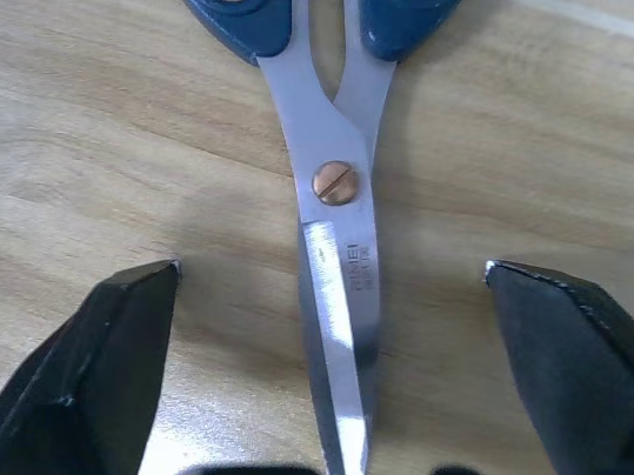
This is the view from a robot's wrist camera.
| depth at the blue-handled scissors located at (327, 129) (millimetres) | 101 |
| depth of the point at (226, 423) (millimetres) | 106 |
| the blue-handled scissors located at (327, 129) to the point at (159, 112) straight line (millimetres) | 40 |
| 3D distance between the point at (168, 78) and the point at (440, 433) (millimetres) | 104 |
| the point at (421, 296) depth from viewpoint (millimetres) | 108 |
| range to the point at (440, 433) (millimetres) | 107 |
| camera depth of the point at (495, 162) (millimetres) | 110 |
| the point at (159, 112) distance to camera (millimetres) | 108 |
